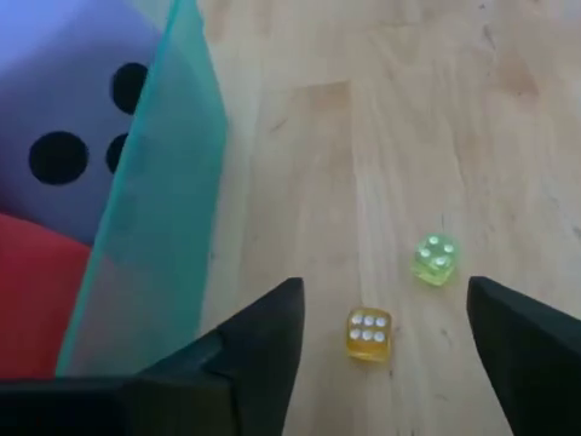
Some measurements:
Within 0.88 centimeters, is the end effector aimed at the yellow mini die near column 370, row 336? no
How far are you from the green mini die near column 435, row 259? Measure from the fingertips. 3.2 centimeters
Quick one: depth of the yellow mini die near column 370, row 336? 12.1 centimeters
